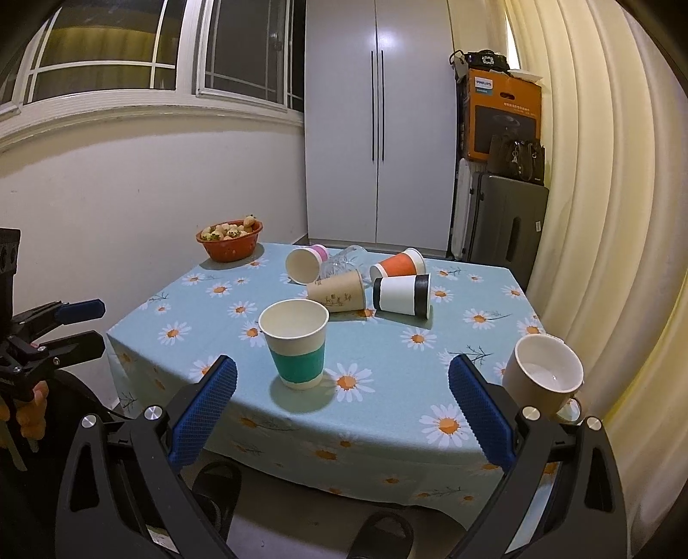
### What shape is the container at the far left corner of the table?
It's a round, open bowl shape.

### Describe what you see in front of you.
I see a table covered with a light blue daisy-print cloth, holding several cups, some standing and some lying on their sides. Behind it there is a tall pale cabinet, with luggage and boxes stacked beside it. There are windows on the left and cream curtains on the right.

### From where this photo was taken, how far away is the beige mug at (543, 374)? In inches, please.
10.0

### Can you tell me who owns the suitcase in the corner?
I can't tell who owns the suitcase just from what I see.

